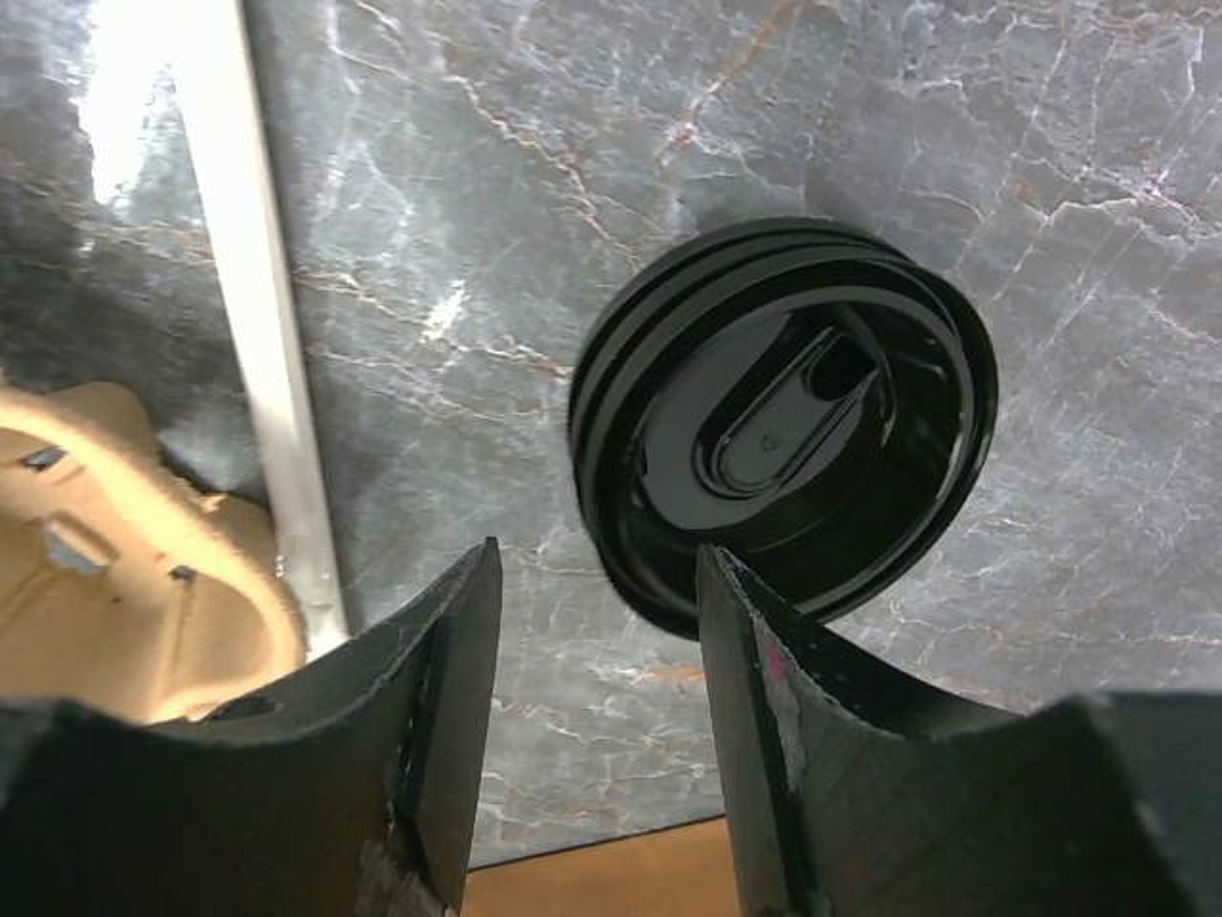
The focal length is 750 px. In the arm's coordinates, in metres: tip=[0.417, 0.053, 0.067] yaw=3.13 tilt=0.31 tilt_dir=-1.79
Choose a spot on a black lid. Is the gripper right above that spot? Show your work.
Black lid: pixel (783, 449)
Going straight down, the gripper lands at: (596, 550)
Error right in the picture ≈ 0.042 m
Error up in the picture ≈ 0.010 m
Picture right, in the arm's axes = (cos(yaw), sin(yaw)) = (cos(3.13), sin(3.13)) = (-1.000, 0.012)
Picture up, in the arm's axes = (-sin(yaw), cos(yaw)) = (-0.012, -1.000)
Move = error right × picture right + error up × picture up = 0.042 × (-1.000, 0.012) + 0.010 × (-0.012, -1.000) = (-0.042, -0.009) m
Target = tip + move = (0.417, 0.053) + (-0.042, -0.009) = (0.375, 0.044) m
Distance to move = √((-0.042)² + (-0.009)²) = 0.043 m
Lined up (within 0.02 m)? 0.043 ≥ 0.02, so no
